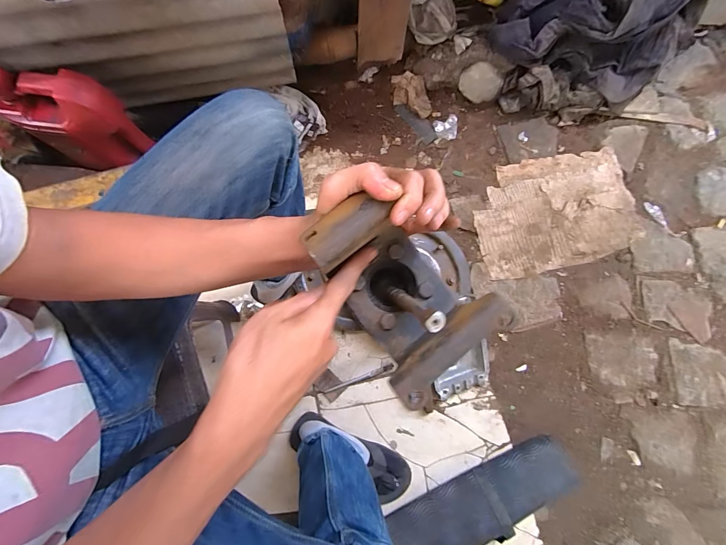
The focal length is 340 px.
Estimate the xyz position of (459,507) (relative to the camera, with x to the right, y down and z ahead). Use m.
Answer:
(0.189, 0.464, 0.664)

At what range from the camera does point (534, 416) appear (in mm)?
764

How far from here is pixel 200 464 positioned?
0.664ft

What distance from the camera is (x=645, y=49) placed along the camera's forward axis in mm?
830

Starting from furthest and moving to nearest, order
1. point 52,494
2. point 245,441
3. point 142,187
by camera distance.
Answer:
point 142,187 → point 52,494 → point 245,441

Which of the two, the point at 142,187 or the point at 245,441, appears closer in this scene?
the point at 245,441

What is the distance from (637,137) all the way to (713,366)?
2.009ft

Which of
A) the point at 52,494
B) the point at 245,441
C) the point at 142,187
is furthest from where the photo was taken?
the point at 142,187

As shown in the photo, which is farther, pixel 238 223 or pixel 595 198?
pixel 595 198

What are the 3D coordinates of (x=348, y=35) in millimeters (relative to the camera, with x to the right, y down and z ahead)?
(-37, -605, 861)

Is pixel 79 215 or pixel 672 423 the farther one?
pixel 672 423

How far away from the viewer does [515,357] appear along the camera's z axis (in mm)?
797

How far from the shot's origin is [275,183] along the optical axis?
0.406m

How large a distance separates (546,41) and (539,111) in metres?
0.170

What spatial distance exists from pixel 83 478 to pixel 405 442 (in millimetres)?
599

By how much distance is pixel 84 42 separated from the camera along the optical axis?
24.01 inches

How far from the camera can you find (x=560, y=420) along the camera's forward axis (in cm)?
76.2

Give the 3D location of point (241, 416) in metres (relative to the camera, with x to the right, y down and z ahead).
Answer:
(-0.076, 0.090, 0.212)

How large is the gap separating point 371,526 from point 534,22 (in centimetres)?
108.0

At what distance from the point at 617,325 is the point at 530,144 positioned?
0.505m

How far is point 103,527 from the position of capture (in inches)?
8.35

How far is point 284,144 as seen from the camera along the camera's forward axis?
0.380 m

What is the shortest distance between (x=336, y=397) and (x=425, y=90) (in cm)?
82.6
